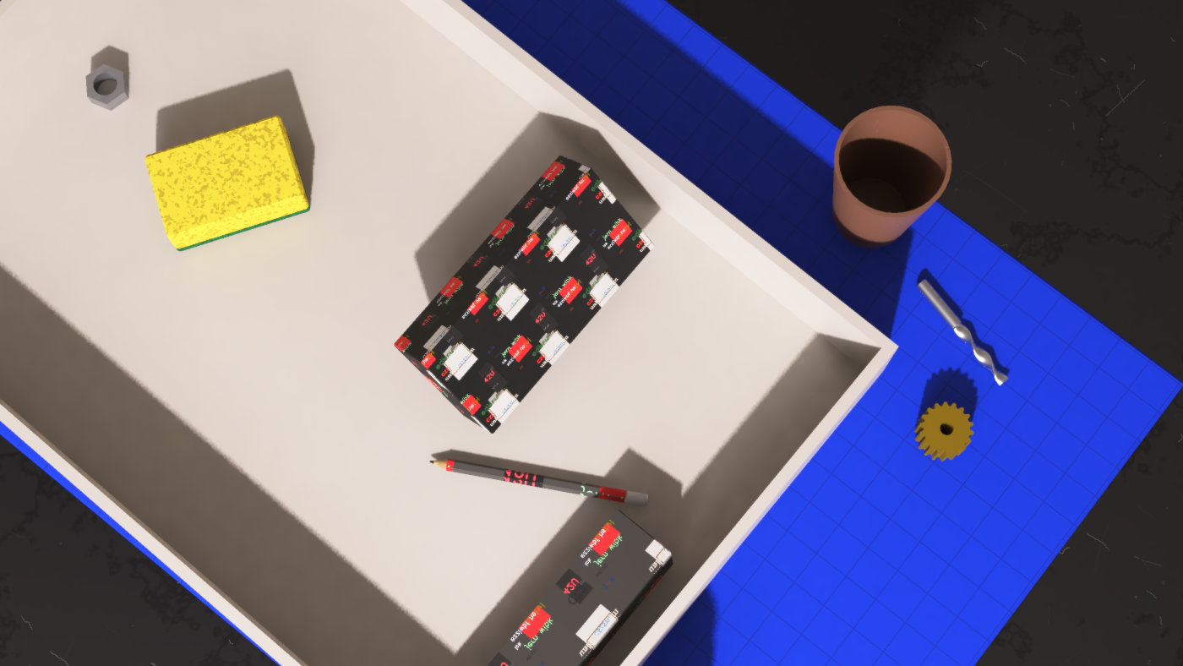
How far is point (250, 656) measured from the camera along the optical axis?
2.202 metres

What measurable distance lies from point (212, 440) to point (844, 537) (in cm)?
42.3

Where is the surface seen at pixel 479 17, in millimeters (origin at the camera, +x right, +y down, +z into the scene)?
(-74, -208, 1349)

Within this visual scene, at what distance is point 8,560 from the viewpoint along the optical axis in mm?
2227

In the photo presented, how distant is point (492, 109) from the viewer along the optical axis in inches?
55.54

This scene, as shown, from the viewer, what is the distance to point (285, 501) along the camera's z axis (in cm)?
134.8

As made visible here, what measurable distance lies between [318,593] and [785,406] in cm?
33.1

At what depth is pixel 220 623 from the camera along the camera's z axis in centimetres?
221.0

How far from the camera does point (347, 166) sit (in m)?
1.402

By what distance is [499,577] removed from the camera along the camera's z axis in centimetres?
133.6

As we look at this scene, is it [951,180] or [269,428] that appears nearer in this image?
[269,428]

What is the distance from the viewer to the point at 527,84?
1.374m

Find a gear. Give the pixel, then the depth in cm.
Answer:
(949, 423), 134.2 cm

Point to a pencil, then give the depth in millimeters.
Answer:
(542, 482), 1343 millimeters

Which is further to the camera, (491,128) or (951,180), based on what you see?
(951,180)

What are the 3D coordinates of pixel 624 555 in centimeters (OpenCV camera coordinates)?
(2.1, 14.1, 129.8)

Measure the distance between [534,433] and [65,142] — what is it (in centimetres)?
38.3

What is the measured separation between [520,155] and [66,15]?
332 millimetres
